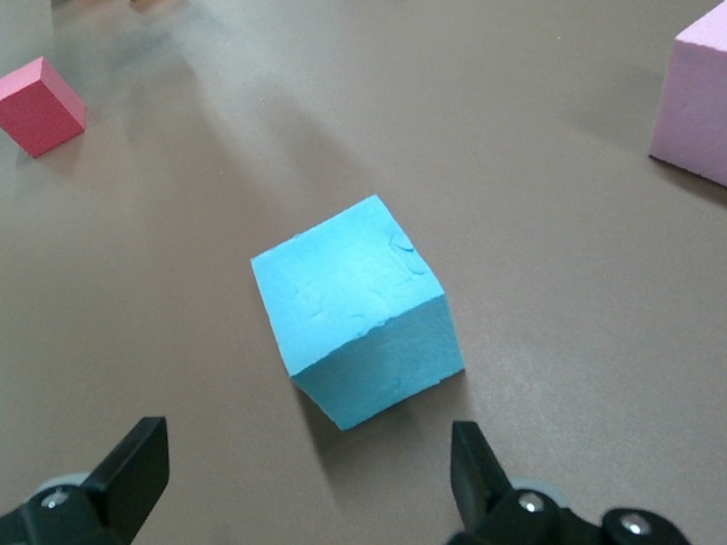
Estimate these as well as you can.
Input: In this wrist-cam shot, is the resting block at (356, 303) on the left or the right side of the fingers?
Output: right
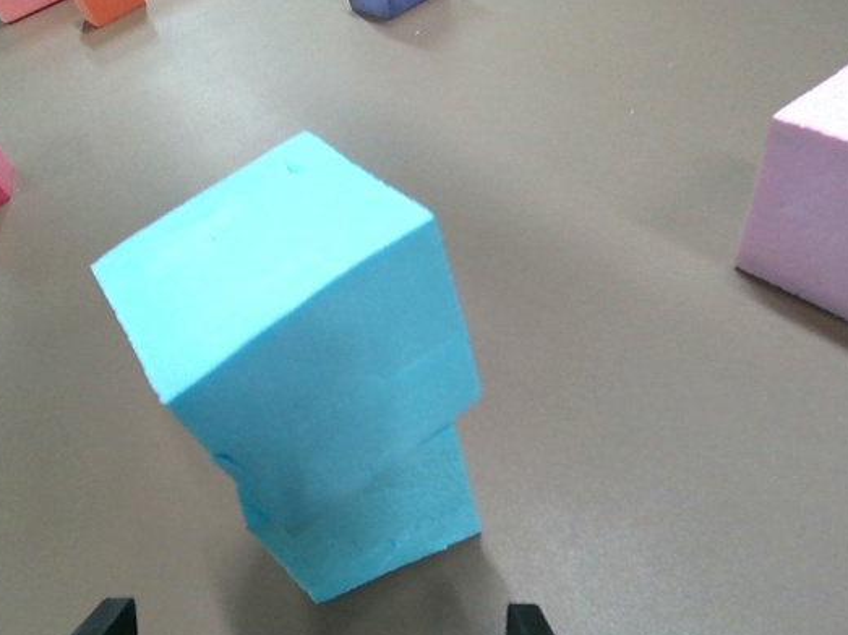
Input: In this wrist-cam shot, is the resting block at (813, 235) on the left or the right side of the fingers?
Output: right
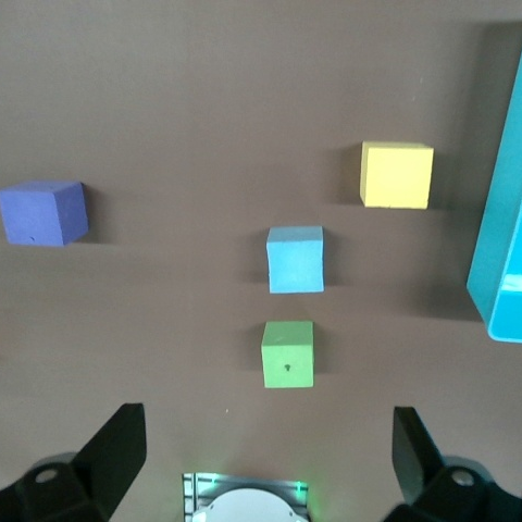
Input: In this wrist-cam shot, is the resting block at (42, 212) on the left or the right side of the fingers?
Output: left
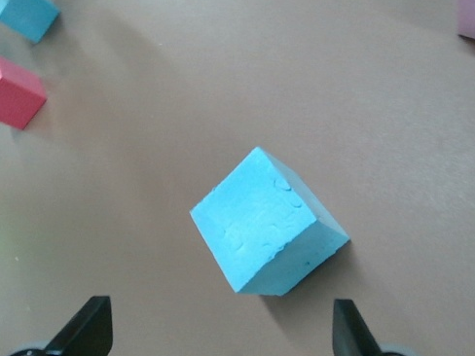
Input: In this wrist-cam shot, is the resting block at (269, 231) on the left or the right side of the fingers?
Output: right
